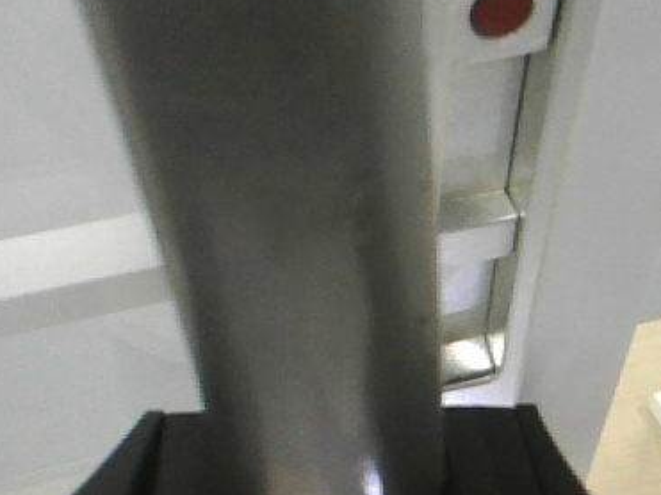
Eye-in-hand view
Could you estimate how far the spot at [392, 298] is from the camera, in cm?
About 7.9 centimetres.
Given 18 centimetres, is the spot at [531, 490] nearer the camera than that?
Yes.
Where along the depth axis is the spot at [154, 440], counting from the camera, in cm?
About 10.3 centimetres.
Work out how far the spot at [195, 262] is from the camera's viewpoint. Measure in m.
About 0.074 metres.
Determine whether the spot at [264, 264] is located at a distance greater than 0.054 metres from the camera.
Yes.
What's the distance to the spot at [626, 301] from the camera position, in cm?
About 25.7 centimetres.
